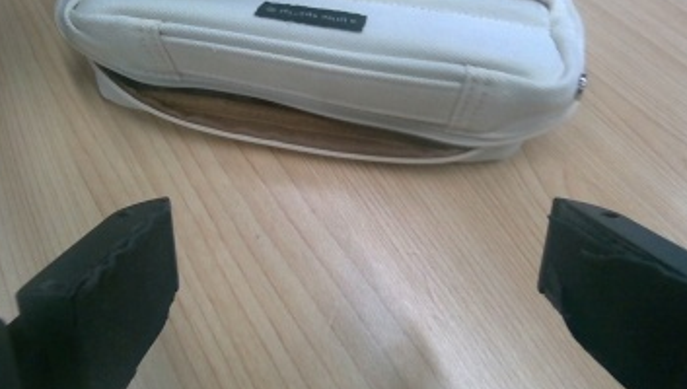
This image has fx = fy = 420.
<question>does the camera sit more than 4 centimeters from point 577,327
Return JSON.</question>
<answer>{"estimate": true}</answer>
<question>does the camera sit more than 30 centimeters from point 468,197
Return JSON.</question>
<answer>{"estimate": false}</answer>
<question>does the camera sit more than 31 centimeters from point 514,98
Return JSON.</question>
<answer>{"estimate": false}</answer>
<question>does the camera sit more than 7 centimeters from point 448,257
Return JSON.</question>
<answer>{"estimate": true}</answer>
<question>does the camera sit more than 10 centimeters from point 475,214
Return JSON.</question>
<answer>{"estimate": true}</answer>
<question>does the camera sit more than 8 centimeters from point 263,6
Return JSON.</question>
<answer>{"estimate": true}</answer>
